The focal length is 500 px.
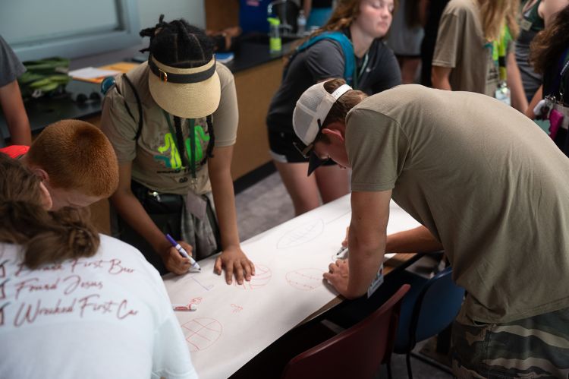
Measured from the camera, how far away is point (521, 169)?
3.60 ft

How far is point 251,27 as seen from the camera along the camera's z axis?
175 inches

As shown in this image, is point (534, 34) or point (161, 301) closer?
point (161, 301)

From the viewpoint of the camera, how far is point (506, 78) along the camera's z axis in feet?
8.96

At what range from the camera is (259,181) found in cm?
386

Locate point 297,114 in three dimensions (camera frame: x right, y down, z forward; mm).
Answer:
(36, -205, 1372)

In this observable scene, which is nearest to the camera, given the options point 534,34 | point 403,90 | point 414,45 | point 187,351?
point 187,351

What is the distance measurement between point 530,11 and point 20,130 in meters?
2.64

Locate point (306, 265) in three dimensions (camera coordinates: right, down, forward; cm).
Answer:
(7, 24, 161)

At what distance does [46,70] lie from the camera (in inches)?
108

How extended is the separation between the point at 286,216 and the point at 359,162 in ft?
7.12

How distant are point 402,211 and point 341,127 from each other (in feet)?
2.43

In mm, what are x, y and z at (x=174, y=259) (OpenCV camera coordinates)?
(-342, 216, 1559)

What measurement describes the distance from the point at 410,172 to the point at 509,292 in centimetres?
37

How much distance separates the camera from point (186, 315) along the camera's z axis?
4.54ft

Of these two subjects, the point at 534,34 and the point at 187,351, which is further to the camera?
the point at 534,34

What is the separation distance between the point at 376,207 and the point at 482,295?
333 millimetres

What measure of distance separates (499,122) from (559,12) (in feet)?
3.35

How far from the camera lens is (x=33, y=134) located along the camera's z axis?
2.19 meters

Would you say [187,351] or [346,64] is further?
[346,64]

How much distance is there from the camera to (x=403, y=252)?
162 cm

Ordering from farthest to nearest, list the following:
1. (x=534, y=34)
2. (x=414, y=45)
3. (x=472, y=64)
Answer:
(x=414, y=45) → (x=534, y=34) → (x=472, y=64)

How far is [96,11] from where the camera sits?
3500mm
